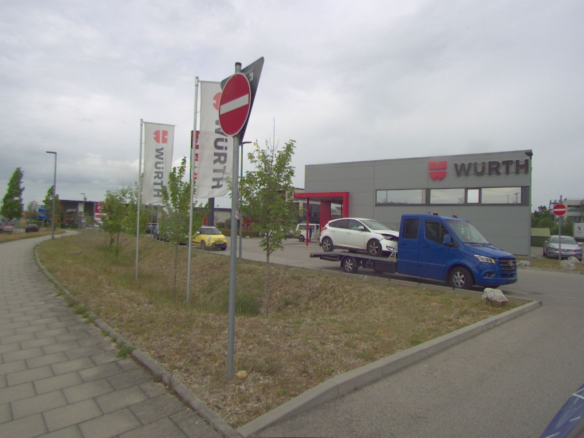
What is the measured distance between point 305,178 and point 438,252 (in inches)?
814

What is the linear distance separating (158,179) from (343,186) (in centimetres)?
1563

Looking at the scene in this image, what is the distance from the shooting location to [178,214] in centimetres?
1554

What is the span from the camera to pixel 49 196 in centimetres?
5434

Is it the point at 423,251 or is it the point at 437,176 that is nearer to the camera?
the point at 423,251

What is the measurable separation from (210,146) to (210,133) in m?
0.44

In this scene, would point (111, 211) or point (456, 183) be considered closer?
point (456, 183)

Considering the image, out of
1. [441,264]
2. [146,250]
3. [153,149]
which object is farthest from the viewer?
[146,250]

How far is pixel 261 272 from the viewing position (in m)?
15.7

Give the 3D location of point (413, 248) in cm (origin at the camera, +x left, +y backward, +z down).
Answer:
(-402, -1191, 92)

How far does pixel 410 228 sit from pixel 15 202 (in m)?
39.7

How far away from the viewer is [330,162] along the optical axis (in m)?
30.0

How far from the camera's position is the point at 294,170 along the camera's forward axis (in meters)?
9.96

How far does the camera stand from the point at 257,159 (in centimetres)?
1009

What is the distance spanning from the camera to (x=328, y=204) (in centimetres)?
3490

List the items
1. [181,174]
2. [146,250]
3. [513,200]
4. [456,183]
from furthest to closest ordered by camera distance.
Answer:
[146,250] → [456,183] → [513,200] → [181,174]

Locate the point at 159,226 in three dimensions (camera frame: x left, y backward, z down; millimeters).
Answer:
(5404, -14803, 299)

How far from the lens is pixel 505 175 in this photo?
23420 mm

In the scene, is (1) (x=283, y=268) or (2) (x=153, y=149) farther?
(2) (x=153, y=149)

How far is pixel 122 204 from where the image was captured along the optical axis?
27.4m

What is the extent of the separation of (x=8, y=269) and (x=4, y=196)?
102 ft

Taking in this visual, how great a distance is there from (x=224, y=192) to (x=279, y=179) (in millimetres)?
3139

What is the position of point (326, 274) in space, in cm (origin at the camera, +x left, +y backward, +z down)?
(-131, -1362, 201)
